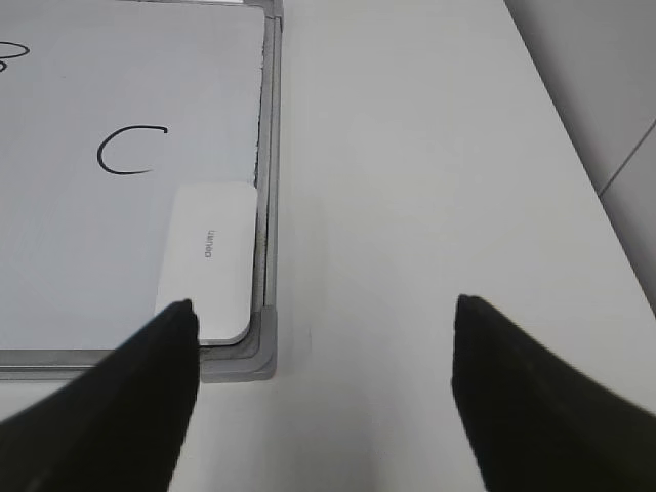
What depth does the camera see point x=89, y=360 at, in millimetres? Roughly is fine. 329mm
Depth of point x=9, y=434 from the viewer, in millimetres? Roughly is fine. 68mm
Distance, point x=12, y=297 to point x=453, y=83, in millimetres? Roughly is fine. 448mm
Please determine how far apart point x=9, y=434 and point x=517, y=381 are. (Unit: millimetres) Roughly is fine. 78mm
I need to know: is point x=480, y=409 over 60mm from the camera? yep
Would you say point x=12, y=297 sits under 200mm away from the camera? nope
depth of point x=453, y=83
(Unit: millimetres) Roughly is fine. 541mm
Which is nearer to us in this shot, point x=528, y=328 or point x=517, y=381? point x=517, y=381
